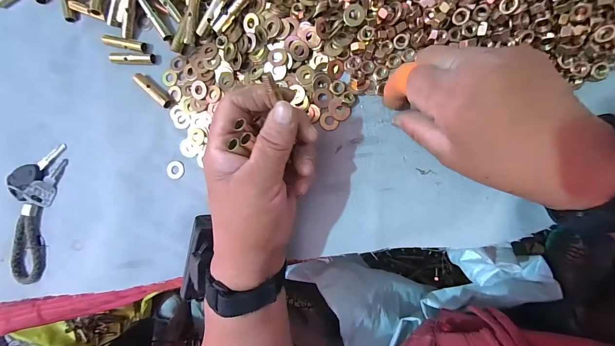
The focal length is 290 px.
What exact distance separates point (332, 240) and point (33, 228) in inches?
11.77

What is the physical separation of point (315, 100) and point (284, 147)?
0.279 ft

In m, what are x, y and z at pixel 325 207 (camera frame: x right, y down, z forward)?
(0.016, 0.030, 0.257)

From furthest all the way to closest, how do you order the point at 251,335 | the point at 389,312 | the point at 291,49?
the point at 389,312
the point at 291,49
the point at 251,335

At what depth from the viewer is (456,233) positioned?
9.31 inches

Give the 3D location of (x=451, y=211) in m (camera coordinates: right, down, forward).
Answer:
(0.117, 0.031, 0.237)

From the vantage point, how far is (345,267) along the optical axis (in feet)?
1.184

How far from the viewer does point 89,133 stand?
0.982ft

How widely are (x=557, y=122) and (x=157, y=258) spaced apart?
0.320 meters

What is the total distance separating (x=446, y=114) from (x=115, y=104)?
302 mm

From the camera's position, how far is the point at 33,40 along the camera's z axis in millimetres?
311

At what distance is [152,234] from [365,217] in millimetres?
196

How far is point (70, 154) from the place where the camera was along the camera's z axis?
0.300m

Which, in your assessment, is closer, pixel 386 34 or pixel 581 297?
pixel 386 34

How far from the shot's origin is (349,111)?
0.832 ft

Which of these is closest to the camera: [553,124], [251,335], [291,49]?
[553,124]

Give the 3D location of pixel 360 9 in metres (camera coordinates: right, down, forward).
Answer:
(0.043, -0.130, 0.233)

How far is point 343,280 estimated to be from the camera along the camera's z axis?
341mm

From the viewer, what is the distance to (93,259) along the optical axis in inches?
11.02

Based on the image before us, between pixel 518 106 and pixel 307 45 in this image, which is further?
pixel 307 45

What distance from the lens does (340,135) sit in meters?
0.255

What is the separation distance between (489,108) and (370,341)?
1.023 ft

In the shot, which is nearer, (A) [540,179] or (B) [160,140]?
(A) [540,179]
